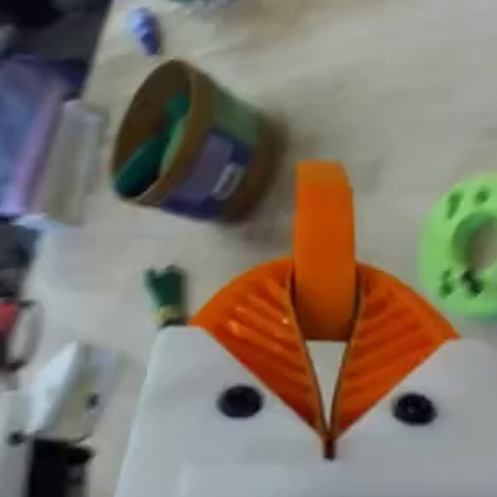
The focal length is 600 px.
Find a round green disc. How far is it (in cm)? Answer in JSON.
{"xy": [494, 291], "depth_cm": 32.8}
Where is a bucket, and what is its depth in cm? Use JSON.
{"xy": [218, 157], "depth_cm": 50.8}
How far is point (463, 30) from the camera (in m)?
0.432
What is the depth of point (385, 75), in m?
0.474
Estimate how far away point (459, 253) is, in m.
0.361
